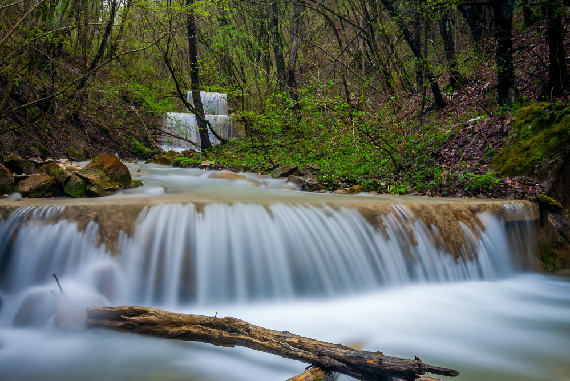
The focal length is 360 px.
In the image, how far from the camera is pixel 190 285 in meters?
3.97

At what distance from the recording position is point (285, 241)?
464cm

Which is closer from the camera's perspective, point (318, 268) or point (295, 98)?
point (318, 268)

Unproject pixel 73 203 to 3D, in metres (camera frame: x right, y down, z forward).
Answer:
(-2.62, 0.17, 4.39)

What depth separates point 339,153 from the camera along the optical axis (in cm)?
869

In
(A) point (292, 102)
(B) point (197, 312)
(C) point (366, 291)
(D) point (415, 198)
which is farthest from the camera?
(A) point (292, 102)

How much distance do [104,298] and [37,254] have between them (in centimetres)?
96

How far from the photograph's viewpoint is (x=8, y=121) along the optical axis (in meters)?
7.87

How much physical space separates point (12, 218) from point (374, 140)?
6910mm

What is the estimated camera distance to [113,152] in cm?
1149

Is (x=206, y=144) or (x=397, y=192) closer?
(x=397, y=192)

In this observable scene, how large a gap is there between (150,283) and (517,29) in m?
12.3

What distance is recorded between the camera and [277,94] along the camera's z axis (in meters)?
9.83

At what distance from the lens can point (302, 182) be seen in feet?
25.9

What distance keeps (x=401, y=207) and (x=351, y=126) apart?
324cm

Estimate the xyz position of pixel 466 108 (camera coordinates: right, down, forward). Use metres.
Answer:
(4.59, -2.07, 9.44)

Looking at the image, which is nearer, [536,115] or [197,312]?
[197,312]

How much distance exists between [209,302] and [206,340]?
1275 mm

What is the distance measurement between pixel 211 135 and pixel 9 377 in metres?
14.1

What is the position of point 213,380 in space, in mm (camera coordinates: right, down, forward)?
(-502, 1331, 2486)

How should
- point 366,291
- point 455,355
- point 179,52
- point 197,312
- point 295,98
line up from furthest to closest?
point 179,52
point 295,98
point 366,291
point 197,312
point 455,355

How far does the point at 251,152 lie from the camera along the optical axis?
11136 mm

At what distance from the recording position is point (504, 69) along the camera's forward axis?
25.8 ft
